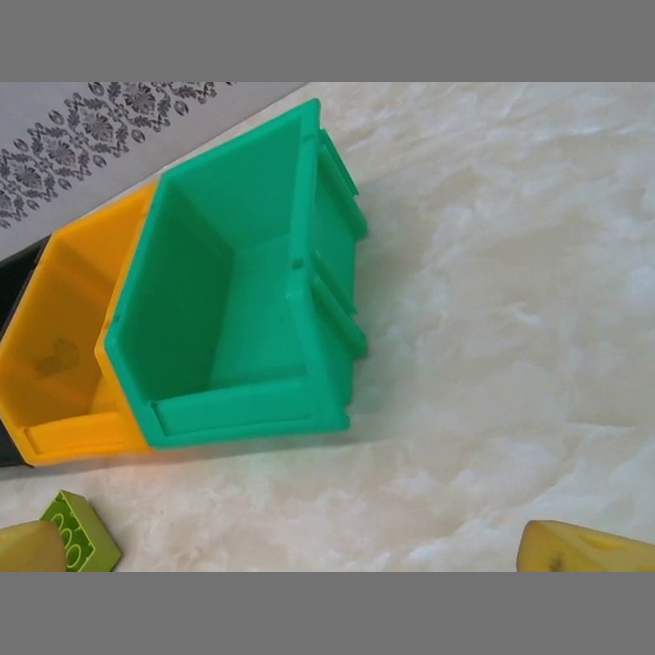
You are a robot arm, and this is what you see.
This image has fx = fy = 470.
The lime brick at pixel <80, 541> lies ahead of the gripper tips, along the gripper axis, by 13.7 centimetres.
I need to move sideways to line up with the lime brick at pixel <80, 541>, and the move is 12.6 centimetres to the left.
